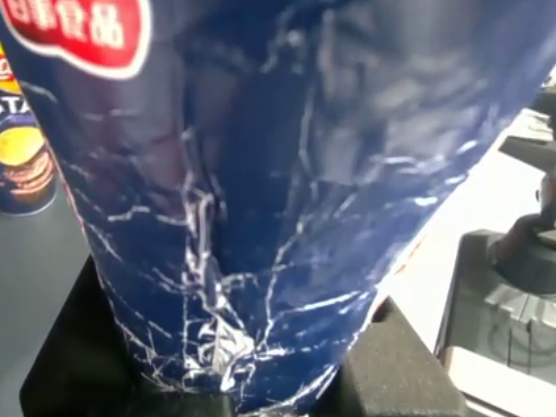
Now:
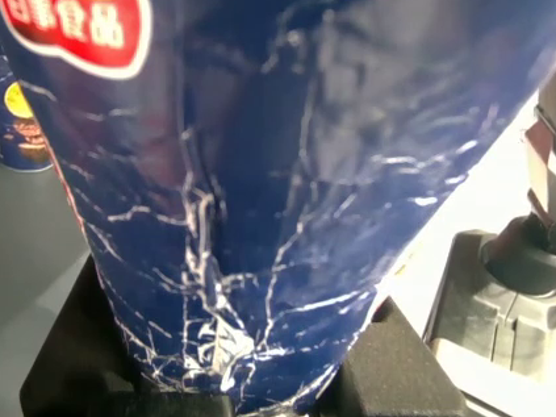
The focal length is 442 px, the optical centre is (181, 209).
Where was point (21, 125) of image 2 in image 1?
[11, 173]
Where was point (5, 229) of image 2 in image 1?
[3, 275]
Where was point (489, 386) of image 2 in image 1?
[507, 392]
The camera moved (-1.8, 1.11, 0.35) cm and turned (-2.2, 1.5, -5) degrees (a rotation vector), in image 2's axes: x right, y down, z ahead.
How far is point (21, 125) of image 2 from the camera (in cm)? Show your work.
Match in image 1: (11, 173)
Lens distortion: small
Corrected for the turn = (11, 173) rotated by (2.2, -1.5, 5) degrees = (1, 140)
Disparity in x = 1 − 21 = -20 px
Pixels from centre = 1 − 181 = -180 px
Depth = (focal length × move right − pixels from centre × move ahead) / disparity = (442 × (-1.8) − (-180) × 0.35) / (-20) = (-795.6 − (-63)) / (-20) = -732.6 / (-20) = 36.6 cm
